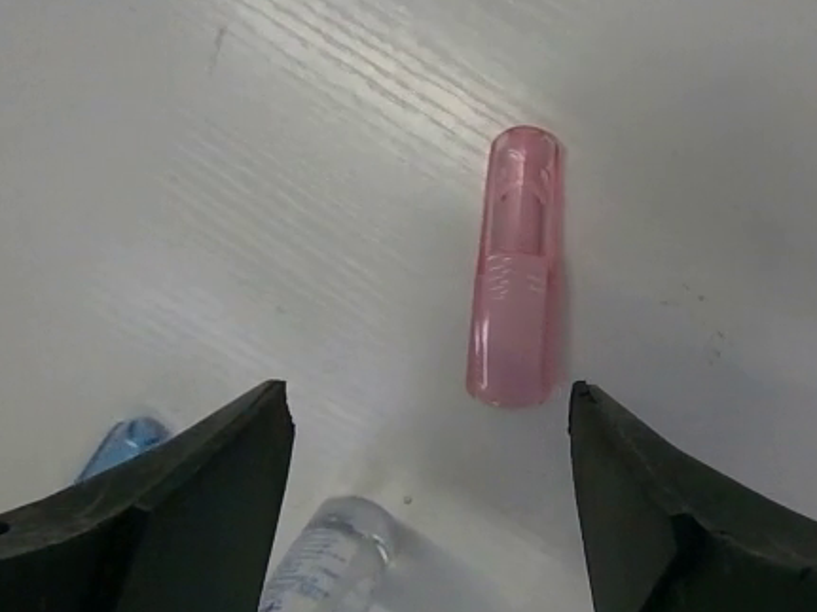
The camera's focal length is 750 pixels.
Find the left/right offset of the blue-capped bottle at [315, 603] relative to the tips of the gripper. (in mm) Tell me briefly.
I'd say 33 mm to the left.
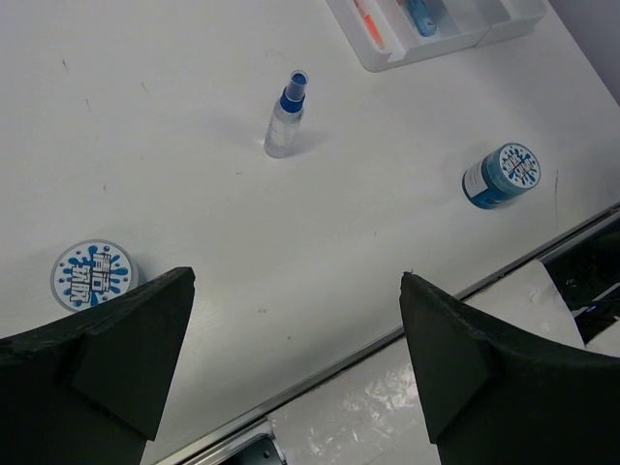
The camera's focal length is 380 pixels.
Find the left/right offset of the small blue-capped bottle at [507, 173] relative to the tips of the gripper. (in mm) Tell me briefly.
I'd say 239 mm to the right.
